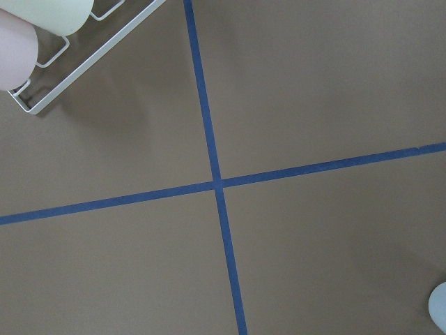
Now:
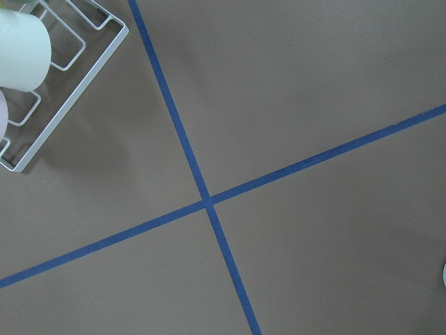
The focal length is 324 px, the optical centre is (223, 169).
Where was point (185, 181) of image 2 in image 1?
[199, 158]
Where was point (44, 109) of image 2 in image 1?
[71, 55]
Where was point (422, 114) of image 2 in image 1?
out of view
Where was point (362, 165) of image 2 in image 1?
[377, 180]
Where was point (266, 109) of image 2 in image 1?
[295, 105]
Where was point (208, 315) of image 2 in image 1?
[196, 293]
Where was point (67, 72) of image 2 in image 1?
[101, 23]
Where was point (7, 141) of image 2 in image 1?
[27, 81]
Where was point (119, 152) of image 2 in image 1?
[139, 116]
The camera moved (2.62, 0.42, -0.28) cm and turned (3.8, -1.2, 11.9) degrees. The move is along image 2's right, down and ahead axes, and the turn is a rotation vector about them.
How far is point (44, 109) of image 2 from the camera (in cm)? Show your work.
In image 1: (71, 55)
Lens distortion: small
Corrected for the turn = (71, 55) rotated by (-3.8, 1.2, -11.9) degrees = (64, 111)
Disparity in x = 64 - 44 = 20 px
Pixels from centre = 64 - 223 = -159 px
Depth = (focal length * move right - pixels from centre * move ahead) / disparity = (324 * 2.62 - (-159) * (-0.28)) / 20 = (848.88 - 44.52) / 20 = 804.36 / 20 = 40.2 cm
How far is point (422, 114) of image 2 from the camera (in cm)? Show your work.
In image 1: out of view, so can't triangulate
Depth ≈ 37.2 cm
